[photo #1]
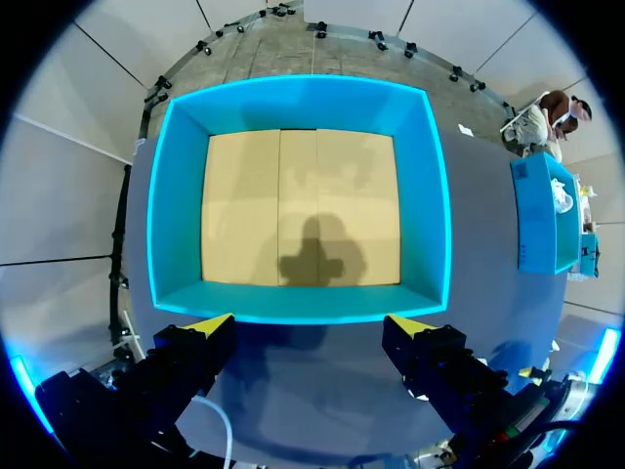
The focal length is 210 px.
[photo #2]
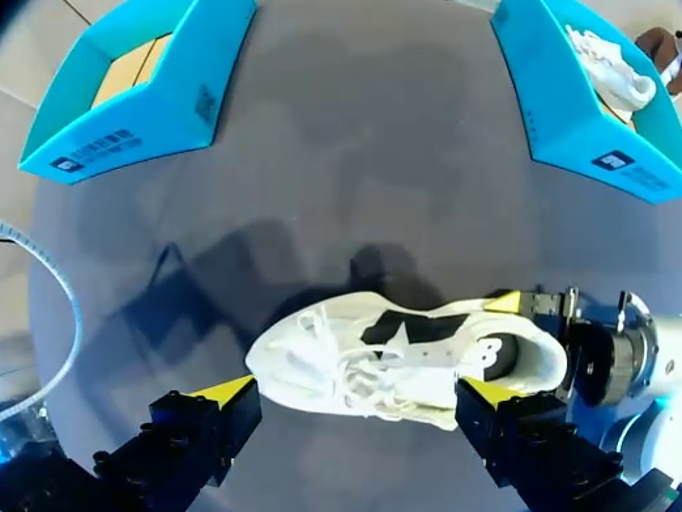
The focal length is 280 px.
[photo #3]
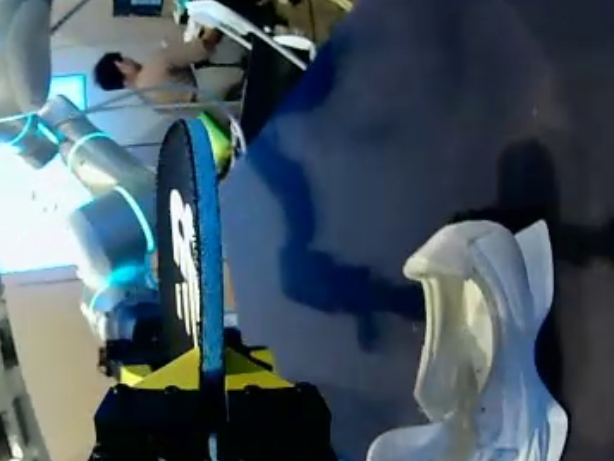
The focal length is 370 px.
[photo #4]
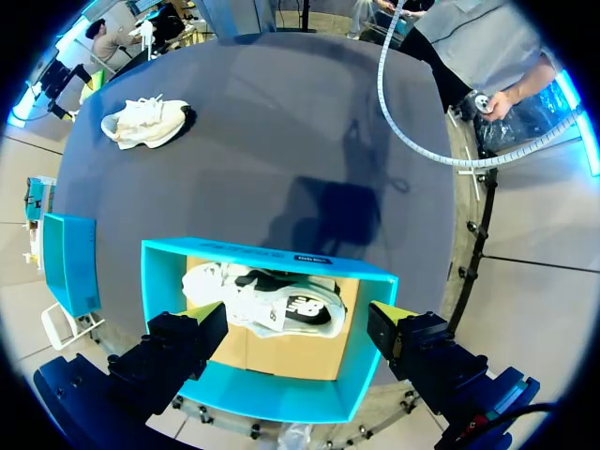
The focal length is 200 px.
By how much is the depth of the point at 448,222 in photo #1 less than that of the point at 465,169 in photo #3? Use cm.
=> 11.6 cm
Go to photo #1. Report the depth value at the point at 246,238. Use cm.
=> 33.9 cm
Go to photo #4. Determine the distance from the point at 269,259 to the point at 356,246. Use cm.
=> 18.8 cm
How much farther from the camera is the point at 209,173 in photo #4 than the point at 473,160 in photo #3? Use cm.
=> 6.2 cm
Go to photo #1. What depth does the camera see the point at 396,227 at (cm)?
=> 34.2 cm
